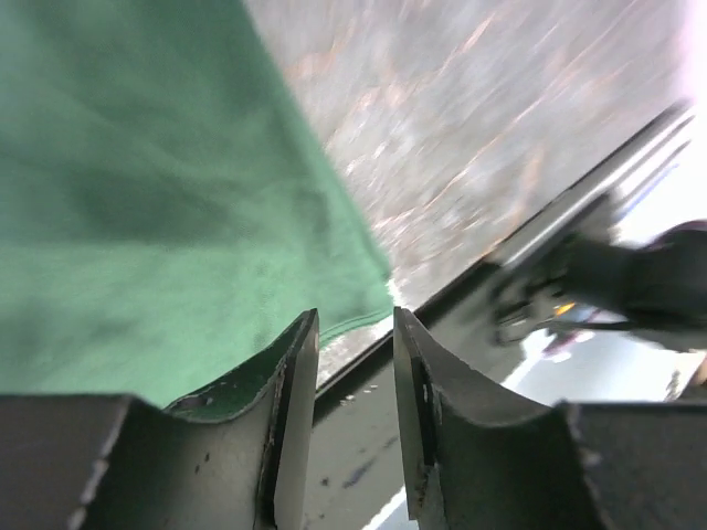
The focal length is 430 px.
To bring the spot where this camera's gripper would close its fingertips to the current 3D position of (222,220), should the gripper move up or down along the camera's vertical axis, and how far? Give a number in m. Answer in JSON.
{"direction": "up", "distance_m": 0.040}

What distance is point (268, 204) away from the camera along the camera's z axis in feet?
0.693

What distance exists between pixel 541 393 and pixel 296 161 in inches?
14.82

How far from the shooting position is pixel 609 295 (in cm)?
34.3

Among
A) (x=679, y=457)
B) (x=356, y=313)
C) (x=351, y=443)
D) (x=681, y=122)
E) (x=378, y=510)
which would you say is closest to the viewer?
(x=679, y=457)

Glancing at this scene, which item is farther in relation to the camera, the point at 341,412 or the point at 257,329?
the point at 341,412

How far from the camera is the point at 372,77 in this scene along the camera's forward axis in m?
0.230

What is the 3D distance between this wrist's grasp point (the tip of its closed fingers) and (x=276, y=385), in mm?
66

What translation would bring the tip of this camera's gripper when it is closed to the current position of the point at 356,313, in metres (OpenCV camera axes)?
(0.000, 0.010, 0.115)

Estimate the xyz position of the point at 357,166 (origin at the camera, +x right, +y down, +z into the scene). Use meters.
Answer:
(-0.001, -0.055, 0.238)

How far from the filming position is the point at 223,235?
201mm

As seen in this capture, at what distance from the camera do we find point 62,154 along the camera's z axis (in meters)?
0.156

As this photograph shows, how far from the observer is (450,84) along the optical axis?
265 millimetres

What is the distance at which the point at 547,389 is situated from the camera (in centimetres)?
45.9

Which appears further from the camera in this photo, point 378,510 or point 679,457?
point 378,510

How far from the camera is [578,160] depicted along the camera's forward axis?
0.384 metres

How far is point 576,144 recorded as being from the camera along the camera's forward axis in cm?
37.4

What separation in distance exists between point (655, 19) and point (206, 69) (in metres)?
0.443

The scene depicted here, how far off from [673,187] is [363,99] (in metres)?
0.506

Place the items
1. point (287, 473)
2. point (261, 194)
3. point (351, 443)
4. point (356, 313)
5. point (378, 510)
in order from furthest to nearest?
point (378, 510), point (351, 443), point (356, 313), point (261, 194), point (287, 473)

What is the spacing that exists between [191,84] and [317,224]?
89 mm

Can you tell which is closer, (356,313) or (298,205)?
(298,205)

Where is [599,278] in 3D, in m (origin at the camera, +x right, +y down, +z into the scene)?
(0.194, 0.010, 0.349)

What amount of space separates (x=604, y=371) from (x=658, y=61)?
365 millimetres

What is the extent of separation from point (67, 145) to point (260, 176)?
77 millimetres

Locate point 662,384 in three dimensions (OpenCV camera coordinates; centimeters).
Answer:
(52.6, 20.6, 74.4)

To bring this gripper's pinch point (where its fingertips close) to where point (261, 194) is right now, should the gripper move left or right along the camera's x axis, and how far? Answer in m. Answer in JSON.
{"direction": "left", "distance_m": 0.046}
